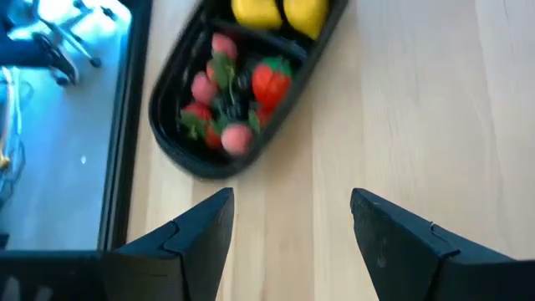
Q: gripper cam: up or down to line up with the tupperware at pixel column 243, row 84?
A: Move the hand up.
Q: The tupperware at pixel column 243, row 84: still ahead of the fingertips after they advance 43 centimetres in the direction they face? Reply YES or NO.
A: NO.
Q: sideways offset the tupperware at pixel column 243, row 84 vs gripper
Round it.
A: Roughly 4 centimetres to the left for the tupperware at pixel column 243, row 84.
